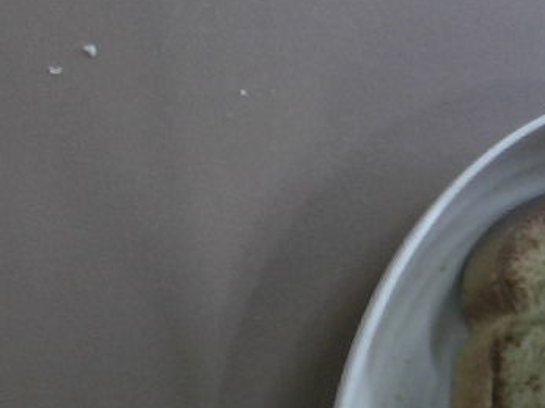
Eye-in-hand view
How far away from the viewer does the surface at x=409, y=400 sit in cm? Tell me briefly.

I'd say 16.8 cm.

Tell me how far into the scene the surface at x=522, y=361 sits, measured from the camera. Use cm. Tell me briefly.

15.7 cm or so.

Check: the surface at x=76, y=303 nearer than 8 cm to camera? Yes or no?

no

What is the true 3D distance from the surface at x=197, y=38 to the surface at x=200, y=46 in cm? Tell me briefly.

I'd say 0.2 cm.

What's the distance between the surface at x=409, y=400 and the surface at x=522, y=361 in cm? Tell me briefly.

The distance is about 2.8 cm.

Tell me how far into the scene the surface at x=197, y=38 sits, measured from the camera. Use cm. Tell me briefly.

The camera is 17.1 cm from the surface at x=197, y=38.

